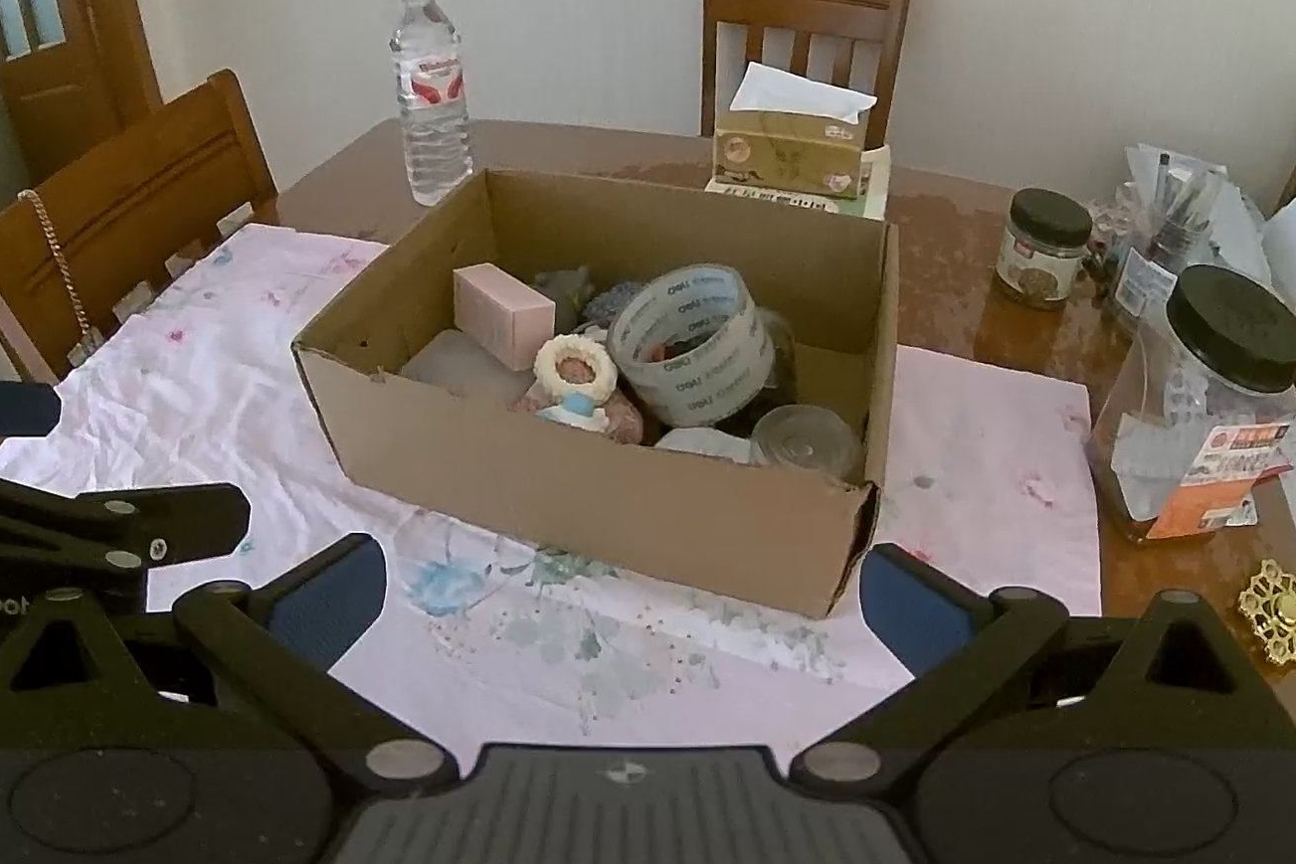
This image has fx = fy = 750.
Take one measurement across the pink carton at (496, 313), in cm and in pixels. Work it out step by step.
Physical span ≈ 4.7 cm
Edges: (476, 342), (519, 280)
Span in pixels = sqrt((519 - 476)^2 + (342 - 280)^2) = 75 px
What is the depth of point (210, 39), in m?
1.647
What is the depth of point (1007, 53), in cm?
112.9
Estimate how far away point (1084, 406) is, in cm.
44.6
